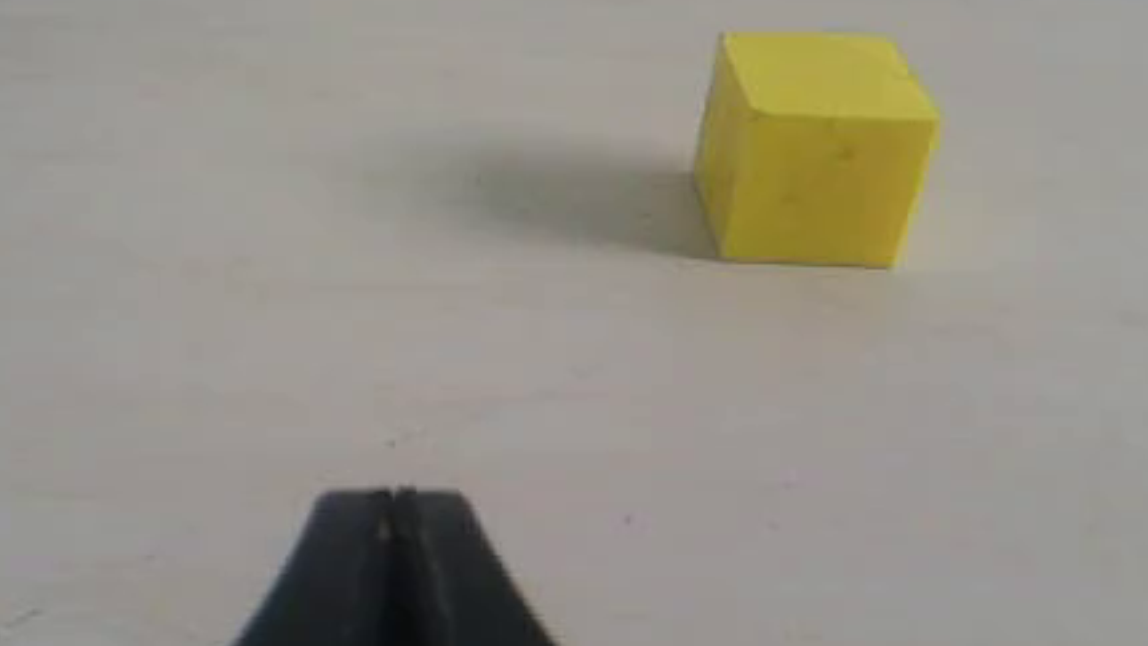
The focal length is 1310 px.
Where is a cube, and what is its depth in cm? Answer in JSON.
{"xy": [815, 150], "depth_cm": 42.7}
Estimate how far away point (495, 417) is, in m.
0.389
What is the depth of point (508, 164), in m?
0.507
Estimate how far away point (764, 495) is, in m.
0.367
